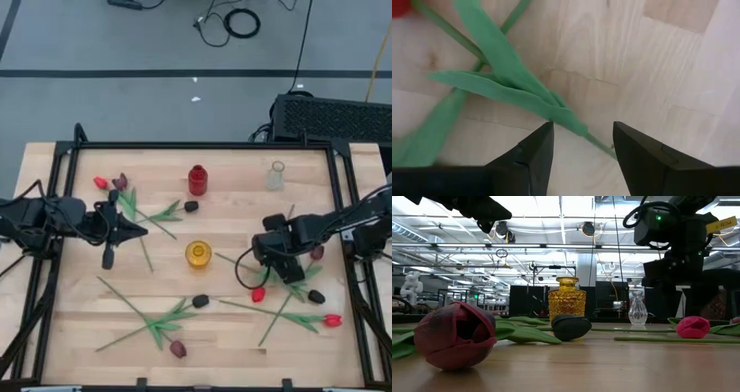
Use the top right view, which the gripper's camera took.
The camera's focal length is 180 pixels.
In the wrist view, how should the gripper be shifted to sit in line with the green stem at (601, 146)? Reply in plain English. To center the green stem at (601, 146) on the tool axis, the gripper moves 1.6 centimetres right and 2.6 centimetres down.
